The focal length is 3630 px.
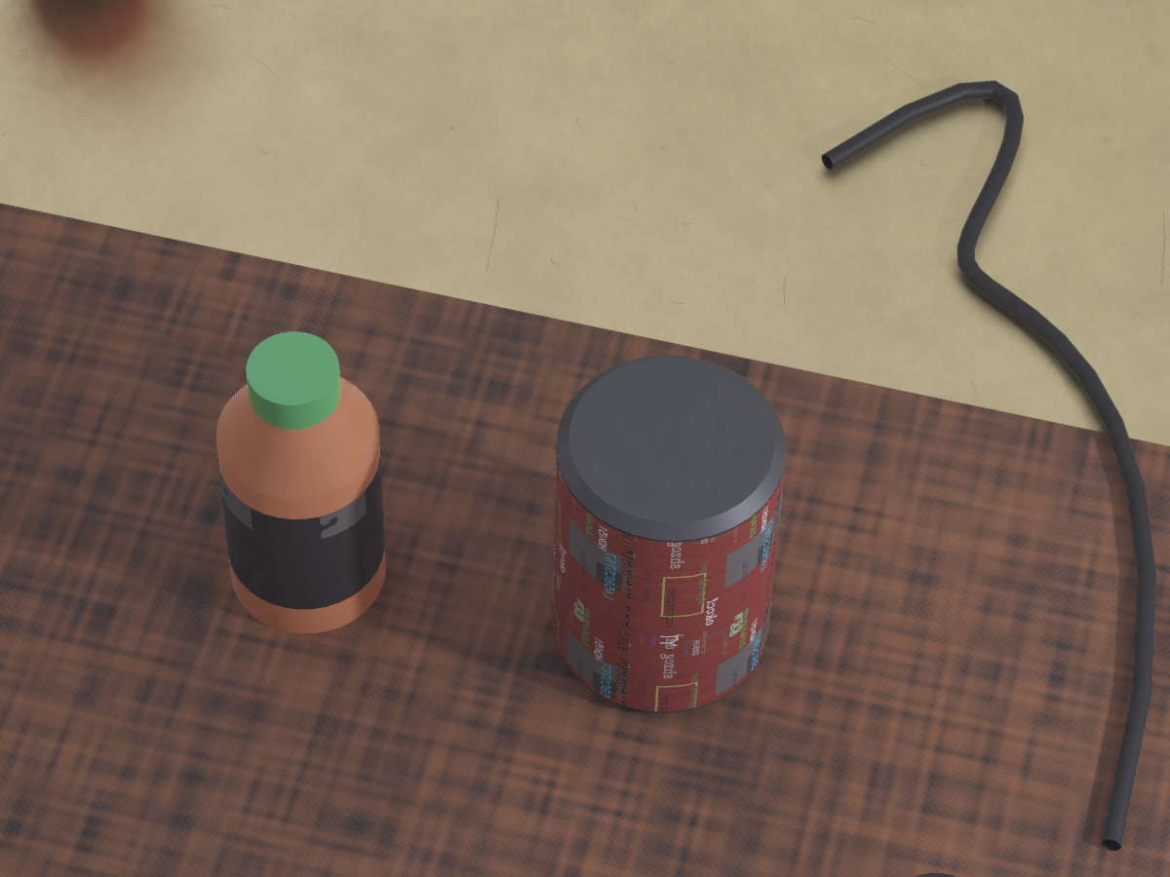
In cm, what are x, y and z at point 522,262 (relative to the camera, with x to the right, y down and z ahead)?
(-2.3, -6.5, 134.7)

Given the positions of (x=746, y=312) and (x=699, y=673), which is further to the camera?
(x=746, y=312)

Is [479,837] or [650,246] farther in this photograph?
[650,246]

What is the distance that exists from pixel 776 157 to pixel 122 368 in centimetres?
26.2

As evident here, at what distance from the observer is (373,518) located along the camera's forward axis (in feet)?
4.000

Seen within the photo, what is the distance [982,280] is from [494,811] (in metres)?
0.285

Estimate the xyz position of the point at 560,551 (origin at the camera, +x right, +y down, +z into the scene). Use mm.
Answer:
(-8, 37, 1193)

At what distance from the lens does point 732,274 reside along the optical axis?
4.415ft

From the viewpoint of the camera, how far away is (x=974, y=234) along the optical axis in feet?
4.429

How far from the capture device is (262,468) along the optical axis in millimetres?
1181

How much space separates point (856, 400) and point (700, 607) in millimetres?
162

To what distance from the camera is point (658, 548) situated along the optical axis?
3.764 ft

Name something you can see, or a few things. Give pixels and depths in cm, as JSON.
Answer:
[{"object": "bottle", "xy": [301, 488], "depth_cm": 118.2}]

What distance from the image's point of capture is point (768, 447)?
3.809 ft

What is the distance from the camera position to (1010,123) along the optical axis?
54.44 inches

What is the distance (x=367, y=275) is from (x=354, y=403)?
0.523 ft

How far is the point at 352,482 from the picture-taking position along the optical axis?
3.900ft
